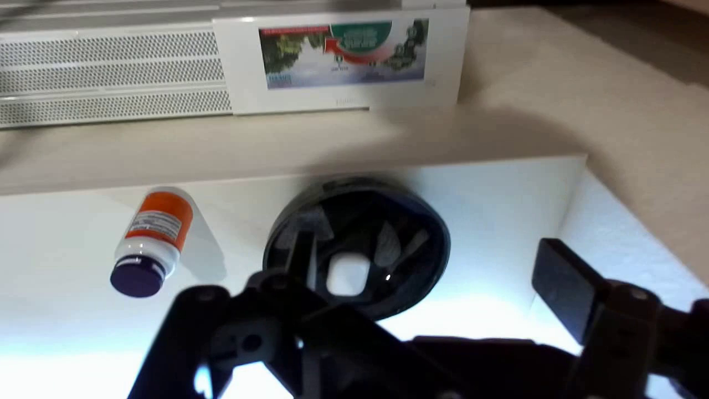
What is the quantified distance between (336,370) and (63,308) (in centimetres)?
53.1

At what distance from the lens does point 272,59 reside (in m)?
0.497

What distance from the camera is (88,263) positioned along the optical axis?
441 mm

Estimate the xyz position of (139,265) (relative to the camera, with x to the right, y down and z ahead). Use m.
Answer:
(-0.171, 0.051, 0.323)

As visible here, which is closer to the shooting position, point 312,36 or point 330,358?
point 330,358

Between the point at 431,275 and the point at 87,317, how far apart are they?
0.415 meters

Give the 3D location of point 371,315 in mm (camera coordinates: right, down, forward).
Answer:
(19, 129, 458)

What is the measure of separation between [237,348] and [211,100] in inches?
18.55

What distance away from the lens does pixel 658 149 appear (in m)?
0.467

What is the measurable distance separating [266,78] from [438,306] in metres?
0.380

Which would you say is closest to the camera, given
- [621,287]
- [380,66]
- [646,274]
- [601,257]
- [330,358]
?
[330,358]

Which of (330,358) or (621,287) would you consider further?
(621,287)

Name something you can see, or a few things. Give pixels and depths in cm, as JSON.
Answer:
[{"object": "red arrow", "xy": [333, 47], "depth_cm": 49.3}]

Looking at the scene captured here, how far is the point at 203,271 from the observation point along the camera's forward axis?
0.466 m

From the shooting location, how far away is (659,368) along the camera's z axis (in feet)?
0.375

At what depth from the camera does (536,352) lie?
0.304ft

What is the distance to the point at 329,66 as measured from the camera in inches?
19.96

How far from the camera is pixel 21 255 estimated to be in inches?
16.84
